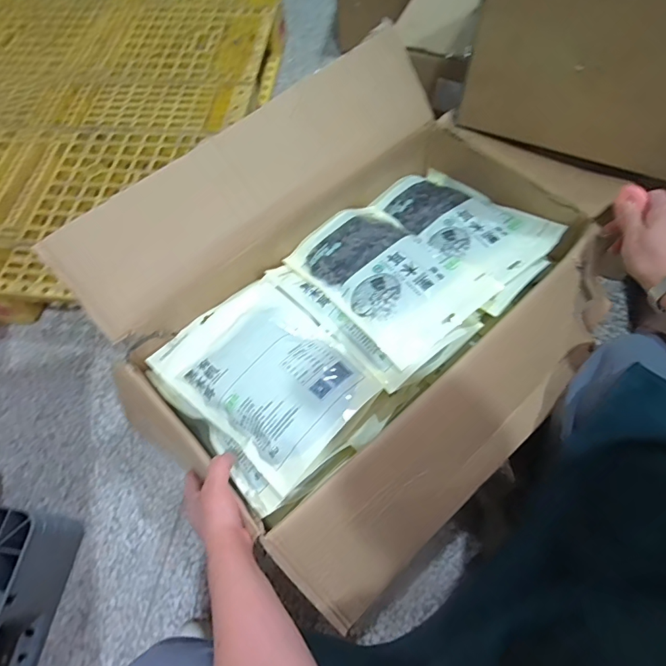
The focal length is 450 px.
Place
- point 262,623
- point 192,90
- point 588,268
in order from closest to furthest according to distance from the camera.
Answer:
point 262,623, point 588,268, point 192,90

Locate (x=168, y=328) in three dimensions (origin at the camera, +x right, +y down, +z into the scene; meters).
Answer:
(-0.229, -0.007, 0.628)

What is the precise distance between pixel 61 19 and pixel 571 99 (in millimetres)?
1631

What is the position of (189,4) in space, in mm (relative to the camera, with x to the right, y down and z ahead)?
(-470, -1074, 1472)

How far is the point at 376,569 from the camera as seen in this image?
50.5 cm

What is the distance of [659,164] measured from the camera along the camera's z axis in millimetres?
659

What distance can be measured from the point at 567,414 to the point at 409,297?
0.783ft

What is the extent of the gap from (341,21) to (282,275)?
128.7 cm

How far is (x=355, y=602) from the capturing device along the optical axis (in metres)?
0.507

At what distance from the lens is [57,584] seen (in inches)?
31.96

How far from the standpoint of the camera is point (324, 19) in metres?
1.735

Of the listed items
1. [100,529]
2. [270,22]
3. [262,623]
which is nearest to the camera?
[262,623]

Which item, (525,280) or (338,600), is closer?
(338,600)

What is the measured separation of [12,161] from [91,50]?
1.651 ft

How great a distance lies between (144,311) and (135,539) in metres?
0.504

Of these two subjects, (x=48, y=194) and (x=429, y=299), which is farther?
(x=48, y=194)

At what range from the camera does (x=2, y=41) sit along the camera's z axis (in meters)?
1.428

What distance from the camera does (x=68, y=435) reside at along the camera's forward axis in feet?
3.149

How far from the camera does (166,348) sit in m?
0.633

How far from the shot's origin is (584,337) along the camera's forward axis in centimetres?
61.6

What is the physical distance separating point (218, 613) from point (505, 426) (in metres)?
0.395

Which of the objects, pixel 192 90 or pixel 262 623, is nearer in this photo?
pixel 262 623

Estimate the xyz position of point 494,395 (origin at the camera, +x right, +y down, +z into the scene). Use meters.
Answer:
(0.208, 0.081, 0.582)
